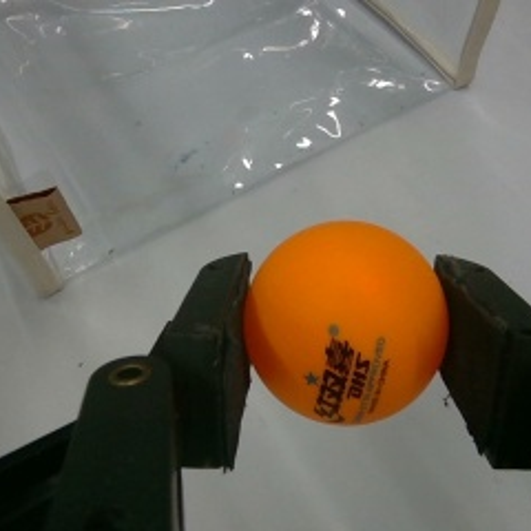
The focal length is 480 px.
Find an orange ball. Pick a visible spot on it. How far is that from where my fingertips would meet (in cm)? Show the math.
Where the fingertips would meet: pixel (340, 292), depth ~ 11.2 cm
Orange ball: pixel (346, 324), depth ~ 6.6 cm
Ahead = object depth - fingertip depth = 6.6 - 11.2 = -4.6 cm
Right of the fingertips ~ -0.3 cm
Down from the fingertips ~ 0.2 cm
Distance = sqrt(ahead**2 + right**2 + down**2) = sqrt((-4.6)**2 + (-0.3)**2 + 0.2**2) = 4.6 cm
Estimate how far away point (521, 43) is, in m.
0.293
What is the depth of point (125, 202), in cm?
23.7
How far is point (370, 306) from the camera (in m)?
0.067
